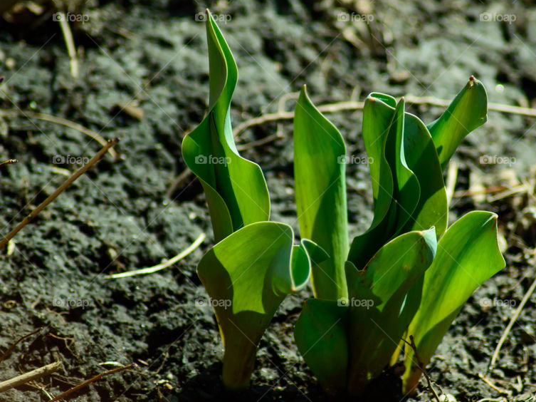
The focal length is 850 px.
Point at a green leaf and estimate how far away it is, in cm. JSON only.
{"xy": [221, 151], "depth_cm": 30.7}
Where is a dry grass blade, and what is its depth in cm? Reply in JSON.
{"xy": [164, 264], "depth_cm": 39.2}
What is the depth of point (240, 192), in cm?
31.6
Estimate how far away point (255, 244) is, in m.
0.29
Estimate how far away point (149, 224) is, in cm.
41.1
